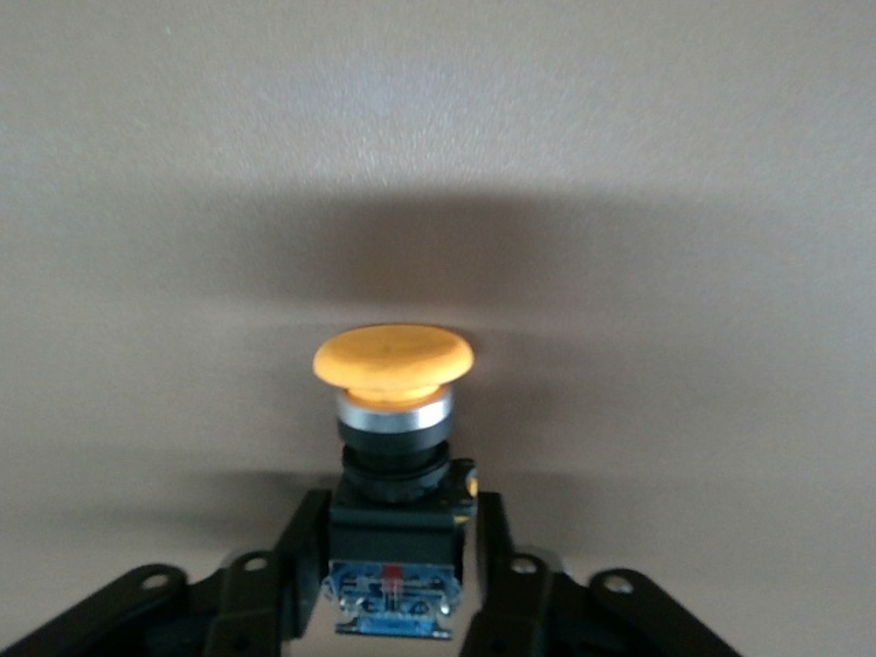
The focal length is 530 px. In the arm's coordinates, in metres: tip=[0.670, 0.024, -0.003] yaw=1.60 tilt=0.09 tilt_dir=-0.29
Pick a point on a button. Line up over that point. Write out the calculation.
Button: at (393, 359)
Spot straight below the gripper: (406, 523)
Gap right in the image ≈ 0.001 m
Gap up in the image ≈ 0.059 m
Image right, in the arm's axes = (cos(yaw), sin(yaw)) = (cos(1.60), sin(1.60)) = (-0.029, 1.000)
Image up, in the arm's axes = (-sin(yaw), cos(yaw)) = (-1.000, -0.029)
Move = gap right × image right + gap up × image up = 0.001 × (-0.029, 1.000) + 0.059 × (-1.000, -0.029) = (-0.059, -0.001) m
Target = tip + move = (0.670, 0.024) + (-0.059, -0.001) = (0.611, 0.023) m
Distance to move = √((-0.059)² + (-0.001)²) = 0.059 m
Lined up before the move (within 0.02 m)? 0.059 ≥ 0.02, so no
